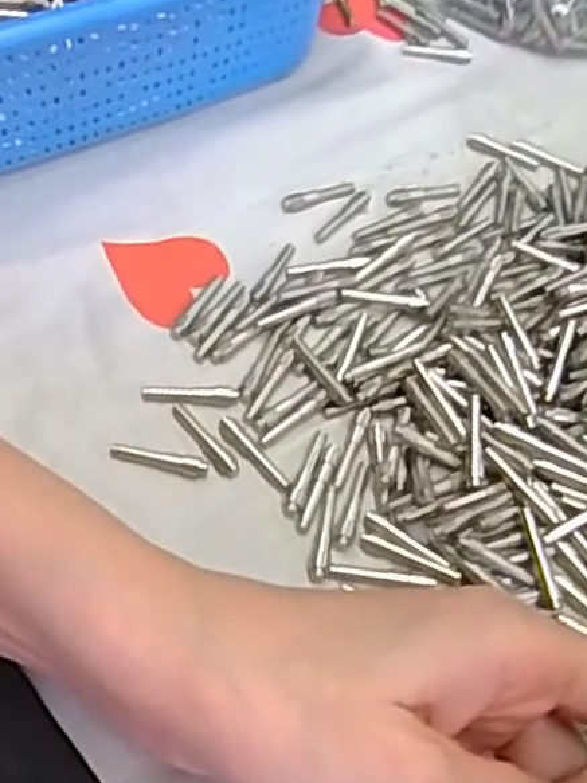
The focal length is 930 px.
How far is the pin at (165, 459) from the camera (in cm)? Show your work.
Edge pixels: (109, 450), (209, 470)
True span ≈ 3.0 cm
Span in pixels = √((209 − 109)² + (470 − 450)²) = 102 px
Depth = focal length × true span ÷ span in pixels = 930 × 3.0 ÷ 102 = 27.4 cm
